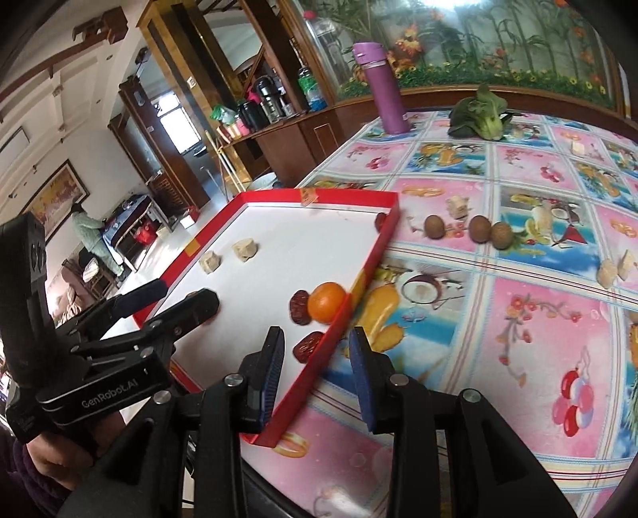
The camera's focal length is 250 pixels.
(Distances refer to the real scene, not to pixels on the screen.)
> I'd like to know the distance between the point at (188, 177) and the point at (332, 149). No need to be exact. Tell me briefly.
Just about 268 cm.
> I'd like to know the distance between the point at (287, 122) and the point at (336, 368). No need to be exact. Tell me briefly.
Just about 158 cm.
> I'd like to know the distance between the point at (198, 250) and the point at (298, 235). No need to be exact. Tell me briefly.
Just about 16 cm.
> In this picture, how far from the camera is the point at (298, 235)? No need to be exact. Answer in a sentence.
It's about 29 cm away.
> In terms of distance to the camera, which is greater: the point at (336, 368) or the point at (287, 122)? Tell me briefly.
Looks like the point at (287, 122).
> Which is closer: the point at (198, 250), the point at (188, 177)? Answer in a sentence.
The point at (198, 250) is nearer.
